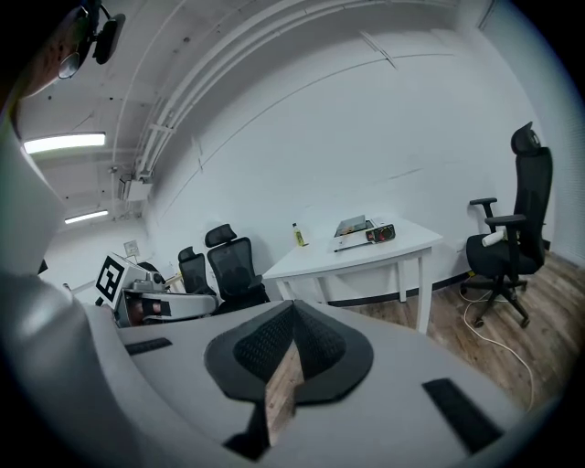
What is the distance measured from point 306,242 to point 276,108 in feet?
4.54

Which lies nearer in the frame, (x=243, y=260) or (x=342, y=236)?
(x=342, y=236)

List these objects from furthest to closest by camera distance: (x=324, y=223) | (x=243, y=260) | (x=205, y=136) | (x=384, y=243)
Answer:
(x=205, y=136), (x=243, y=260), (x=324, y=223), (x=384, y=243)

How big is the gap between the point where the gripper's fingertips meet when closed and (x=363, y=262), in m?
0.55

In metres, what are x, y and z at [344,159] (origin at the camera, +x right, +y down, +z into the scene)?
(0.415, -0.596, 1.013)

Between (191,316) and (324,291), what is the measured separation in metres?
1.40

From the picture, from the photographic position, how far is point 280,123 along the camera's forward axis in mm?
1140

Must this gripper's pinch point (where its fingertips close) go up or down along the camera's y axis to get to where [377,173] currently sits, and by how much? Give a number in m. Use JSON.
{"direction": "up", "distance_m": 0.518}

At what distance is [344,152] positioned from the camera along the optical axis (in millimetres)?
998

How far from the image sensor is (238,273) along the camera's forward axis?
138.3 cm

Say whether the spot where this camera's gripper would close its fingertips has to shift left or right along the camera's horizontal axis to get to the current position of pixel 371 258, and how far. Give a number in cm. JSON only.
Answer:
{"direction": "right", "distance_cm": 33.7}

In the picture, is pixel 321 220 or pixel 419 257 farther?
pixel 321 220

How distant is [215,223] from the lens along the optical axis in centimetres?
181.8

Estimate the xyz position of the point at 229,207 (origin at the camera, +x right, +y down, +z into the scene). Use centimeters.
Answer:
(-79.6, -31.0, 163.3)

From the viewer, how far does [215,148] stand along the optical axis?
153.6 centimetres

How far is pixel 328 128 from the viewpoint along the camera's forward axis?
3.252 feet

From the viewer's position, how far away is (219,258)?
144.7cm

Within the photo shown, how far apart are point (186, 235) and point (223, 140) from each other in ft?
6.15

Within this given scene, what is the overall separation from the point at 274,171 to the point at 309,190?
0.41m

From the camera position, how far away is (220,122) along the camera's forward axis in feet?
4.63

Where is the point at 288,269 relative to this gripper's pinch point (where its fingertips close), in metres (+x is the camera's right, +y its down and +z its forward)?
(-0.021, 0.157, 0.667)

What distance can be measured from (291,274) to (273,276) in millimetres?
123

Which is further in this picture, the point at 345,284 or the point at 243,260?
the point at 243,260

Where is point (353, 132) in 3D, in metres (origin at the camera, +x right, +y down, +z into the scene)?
(0.487, -0.809, 0.927)

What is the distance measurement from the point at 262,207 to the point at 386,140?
128.7cm

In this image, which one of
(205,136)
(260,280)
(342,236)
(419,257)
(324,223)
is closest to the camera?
(419,257)

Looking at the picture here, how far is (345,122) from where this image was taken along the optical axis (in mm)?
925
